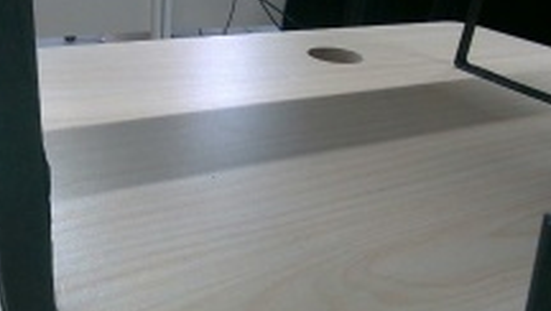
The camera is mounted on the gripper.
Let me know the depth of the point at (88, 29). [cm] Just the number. 116.8
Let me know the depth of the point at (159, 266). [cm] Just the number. 26.7
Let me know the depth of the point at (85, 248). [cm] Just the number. 27.1
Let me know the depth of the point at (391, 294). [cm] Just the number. 27.5
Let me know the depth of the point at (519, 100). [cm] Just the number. 59.0
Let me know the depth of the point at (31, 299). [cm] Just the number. 18.6
